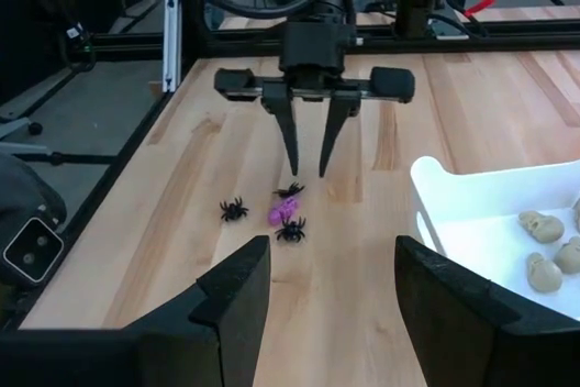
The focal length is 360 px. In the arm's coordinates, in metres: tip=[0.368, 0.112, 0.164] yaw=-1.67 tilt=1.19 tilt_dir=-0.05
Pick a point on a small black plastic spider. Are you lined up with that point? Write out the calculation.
Small black plastic spider: pixel (291, 232)
Where the gripper would land if lowered vertically: below the picture
Error right in the picture ≈ -0.040 m
Error up in the picture ≈ 0.151 m
Picture right, in the arm's axes = (cos(yaw), sin(yaw)) = (cos(-1.67), sin(-1.67)) = (-0.099, -0.995)
Picture up, in the arm's axes = (-sin(yaw), cos(yaw)) = (0.995, -0.099)
Move = error right × picture right + error up × picture up = -0.040 × (-0.099, -0.995) + 0.151 × (0.995, -0.099) = (0.154, 0.025) m
Goal = tip + move = (0.368, 0.112) + (0.154, 0.025) = (0.522, 0.137) m
Length of the move = √(0.154² + 0.025²) = 0.156 m
Lined up (within 0.02 m)? 0.156 ≥ 0.02, so no
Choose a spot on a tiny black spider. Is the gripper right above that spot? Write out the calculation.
Tiny black spider: pixel (235, 210)
Where the gripper would land if lowered vertically: below the picture
Error right in the picture ≈ -0.096 m
Error up in the picture ≈ 0.180 m
Picture right, in the arm's axes = (cos(yaw), sin(yaw)) = (cos(-1.67), sin(-1.67)) = (-0.099, -0.995)
Picture up, in the arm's axes = (-sin(yaw), cos(yaw)) = (0.995, -0.099)
Move = error right × picture right + error up × picture up = -0.096 × (-0.099, -0.995) + 0.180 × (0.995, -0.099) = (0.189, 0.078) m
Goal = tip + move = (0.368, 0.112) + (0.189, 0.078) = (0.557, 0.190) m
Length of the move = √(0.189² + 0.078²) = 0.204 m
Lined up (within 0.02 m)? 0.204 ≥ 0.02, so no
